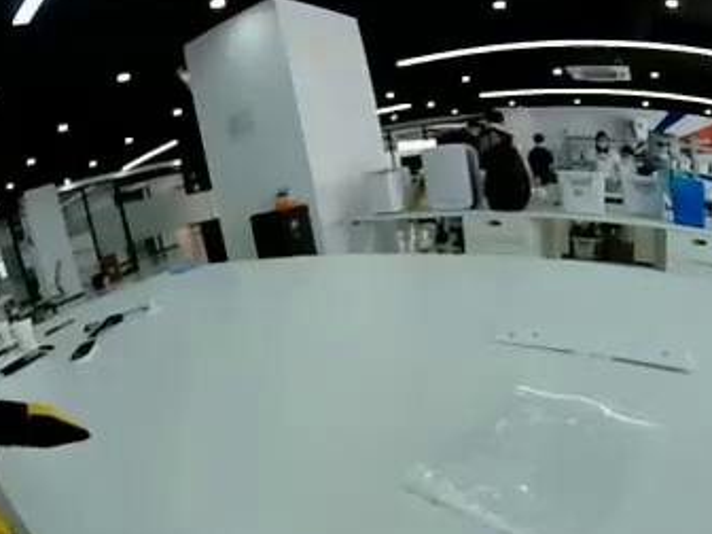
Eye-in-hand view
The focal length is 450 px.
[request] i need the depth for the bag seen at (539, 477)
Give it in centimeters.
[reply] I'd say 31.8 cm.
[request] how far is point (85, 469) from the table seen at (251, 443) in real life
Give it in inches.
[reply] Roughly 7.9 in in a straight line.
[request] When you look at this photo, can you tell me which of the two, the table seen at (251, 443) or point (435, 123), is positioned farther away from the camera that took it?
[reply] I'd go with point (435, 123).
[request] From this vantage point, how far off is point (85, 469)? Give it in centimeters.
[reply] 39.6 cm.
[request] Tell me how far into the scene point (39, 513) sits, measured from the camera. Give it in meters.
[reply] 0.315 m, roughly.
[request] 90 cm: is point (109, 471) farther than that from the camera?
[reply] no
